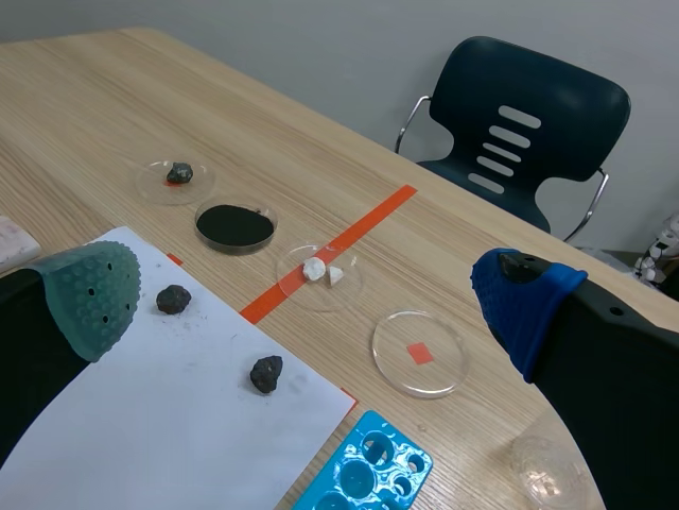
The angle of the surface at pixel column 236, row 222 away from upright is 89 degrees.
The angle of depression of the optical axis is 43 degrees.
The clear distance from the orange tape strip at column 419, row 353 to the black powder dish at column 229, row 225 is 0.18m.
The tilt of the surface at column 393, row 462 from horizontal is 2 degrees.
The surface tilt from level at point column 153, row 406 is 0 degrees.
